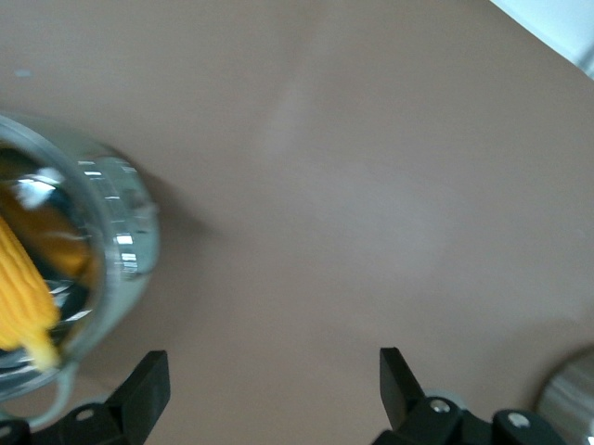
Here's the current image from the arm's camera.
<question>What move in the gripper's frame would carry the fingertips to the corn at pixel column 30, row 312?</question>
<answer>201 millimeters to the left, 24 millimeters down and 117 millimeters forward.</answer>
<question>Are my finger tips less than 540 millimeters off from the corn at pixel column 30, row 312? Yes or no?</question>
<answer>Yes.</answer>
